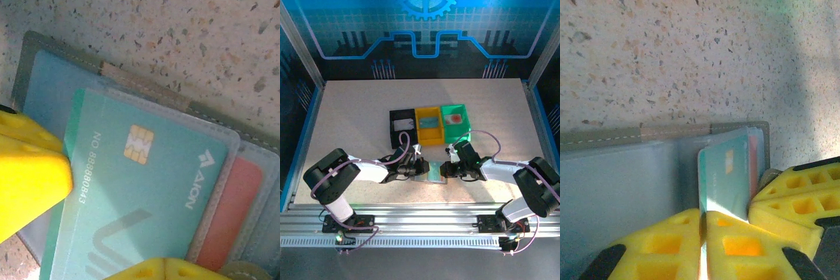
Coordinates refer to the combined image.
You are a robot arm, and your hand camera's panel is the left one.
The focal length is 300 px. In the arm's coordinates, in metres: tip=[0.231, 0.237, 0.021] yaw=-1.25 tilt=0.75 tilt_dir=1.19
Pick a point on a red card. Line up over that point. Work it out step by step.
Red card: pixel (239, 206)
Going straight down, the gripper lands at: (186, 262)
Gap right in the picture: about 0.023 m
Gap up in the picture: about 0.023 m
Picture right, in the arm's axes = (cos(yaw), sin(yaw)) = (cos(-1.25), sin(-1.25)) = (0.315, -0.949)
Picture up, in the arm's axes = (-sin(yaw), cos(yaw)) = (0.949, 0.315)
Move = gap right * picture right + gap up * picture up = 0.023 * (0.315, -0.949) + 0.023 * (0.949, 0.315) = (0.029, -0.015) m
Goal = tip + move = (0.231, 0.237) + (0.029, -0.015) = (0.260, 0.222) m
Distance to move = sqrt(0.029^2 + (-0.015)^2) = 0.033 m
Lined up already (within 0.02 m)? 0.033 >= 0.02, so no
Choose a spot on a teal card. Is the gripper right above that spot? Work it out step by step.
Teal card: pixel (138, 206)
Going straight down, the gripper lands at: (186, 262)
Gap right in the picture: about -0.008 m
Gap up in the picture: about 0.021 m
Picture right, in the arm's axes = (cos(yaw), sin(yaw)) = (cos(-1.25), sin(-1.25)) = (0.315, -0.949)
Picture up, in the arm's axes = (-sin(yaw), cos(yaw)) = (0.949, 0.315)
Move = gap right * picture right + gap up * picture up = -0.008 * (0.315, -0.949) + 0.021 * (0.949, 0.315) = (0.017, 0.014) m
Goal = tip + move = (0.231, 0.237) + (0.017, 0.014) = (0.248, 0.251) m
Distance to move = sqrt(0.017^2 + 0.014^2) = 0.022 m
Lined up (within 0.02 m)? 0.022 >= 0.02, so no
